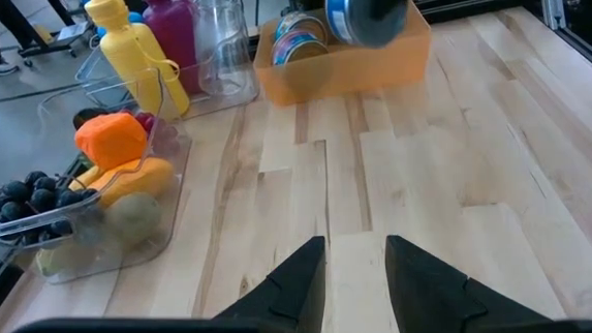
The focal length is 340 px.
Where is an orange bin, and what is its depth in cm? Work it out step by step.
Position in the image: (356, 68)
Endpoints: (254, 65), (429, 43)
Size in pixels = sqrt((429 - 254)^2 + (65 - 43)^2) = 176 px
True size: about 25.2 cm
Depth = focal length * true size / size in pixels = 340 * 25.2 / 176 = 48.7 cm
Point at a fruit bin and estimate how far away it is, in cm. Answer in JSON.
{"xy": [120, 220], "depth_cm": 33.3}
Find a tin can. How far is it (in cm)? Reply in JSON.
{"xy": [297, 46], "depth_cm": 46.6}
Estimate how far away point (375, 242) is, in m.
0.318
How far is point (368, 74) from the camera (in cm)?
48.2
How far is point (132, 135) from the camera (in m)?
0.401
